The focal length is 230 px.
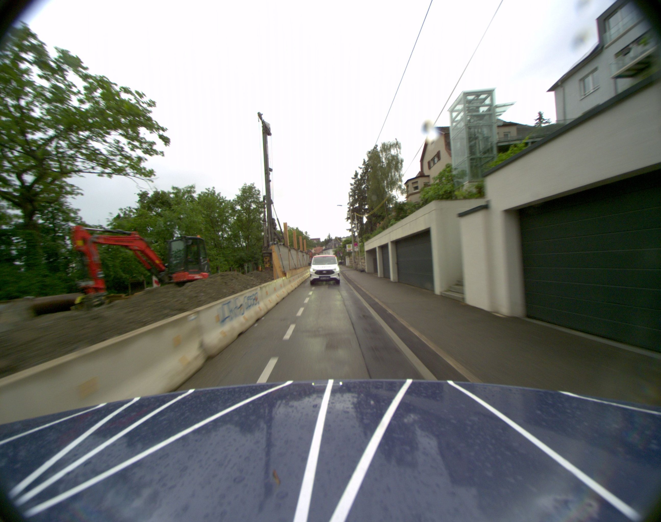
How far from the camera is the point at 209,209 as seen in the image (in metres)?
31.9

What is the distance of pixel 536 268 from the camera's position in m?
4.46

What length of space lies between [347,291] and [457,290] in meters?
5.96

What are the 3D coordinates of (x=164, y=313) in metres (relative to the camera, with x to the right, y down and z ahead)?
(-3.15, 0.94, 4.37)

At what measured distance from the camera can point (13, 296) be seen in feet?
28.6

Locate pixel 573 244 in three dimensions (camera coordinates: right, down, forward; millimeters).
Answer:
(3874, -313, 3720)

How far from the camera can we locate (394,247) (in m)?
13.1

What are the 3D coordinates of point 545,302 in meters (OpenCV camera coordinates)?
(3.93, 0.72, 4.27)

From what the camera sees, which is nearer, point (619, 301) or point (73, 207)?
point (619, 301)

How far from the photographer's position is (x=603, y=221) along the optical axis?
3299 mm

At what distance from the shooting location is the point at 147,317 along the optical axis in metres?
4.02

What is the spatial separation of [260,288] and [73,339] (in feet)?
19.6

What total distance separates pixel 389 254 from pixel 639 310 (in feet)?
34.8

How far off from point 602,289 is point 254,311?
22.7 ft

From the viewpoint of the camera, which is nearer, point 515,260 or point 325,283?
point 515,260

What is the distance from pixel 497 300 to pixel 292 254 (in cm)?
1336

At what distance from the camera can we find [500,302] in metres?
4.94

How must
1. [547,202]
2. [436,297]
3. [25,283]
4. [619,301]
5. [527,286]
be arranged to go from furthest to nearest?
1. [25,283]
2. [436,297]
3. [527,286]
4. [547,202]
5. [619,301]

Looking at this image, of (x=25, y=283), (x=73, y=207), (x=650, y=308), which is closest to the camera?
(x=650, y=308)

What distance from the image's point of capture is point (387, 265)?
610 inches

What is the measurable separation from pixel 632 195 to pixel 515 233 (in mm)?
1817

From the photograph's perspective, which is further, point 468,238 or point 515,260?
point 468,238

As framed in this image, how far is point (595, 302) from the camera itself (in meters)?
3.46
